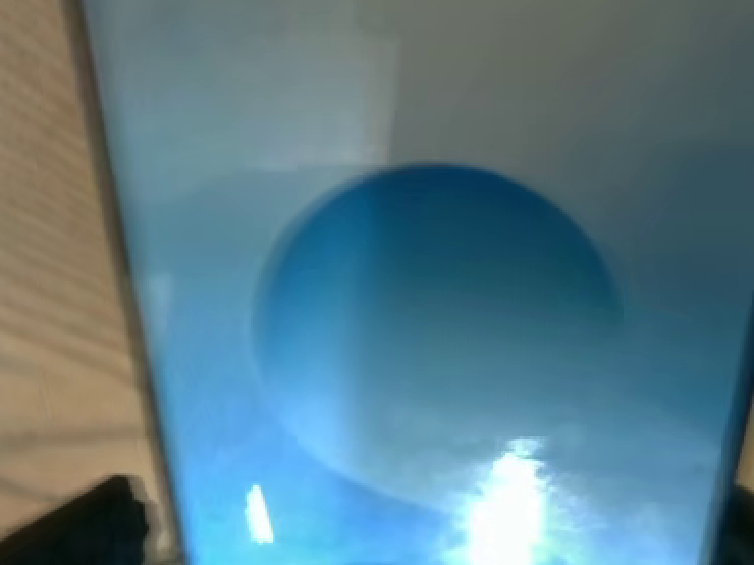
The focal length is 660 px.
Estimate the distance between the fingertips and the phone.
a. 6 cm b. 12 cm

a

